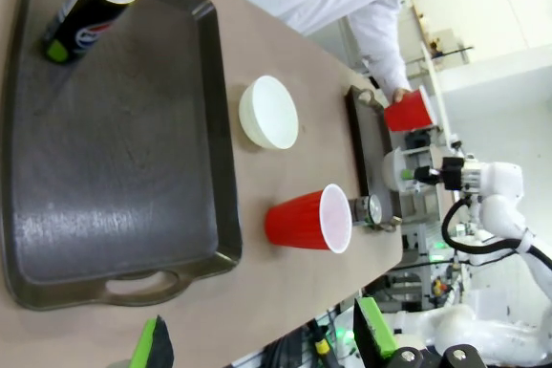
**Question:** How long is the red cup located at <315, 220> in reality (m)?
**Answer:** 0.128 m

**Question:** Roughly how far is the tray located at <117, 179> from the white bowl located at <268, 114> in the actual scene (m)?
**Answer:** 0.243 m

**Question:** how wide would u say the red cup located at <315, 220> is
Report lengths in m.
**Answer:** 0.077 m

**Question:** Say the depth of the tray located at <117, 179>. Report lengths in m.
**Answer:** 0.338 m

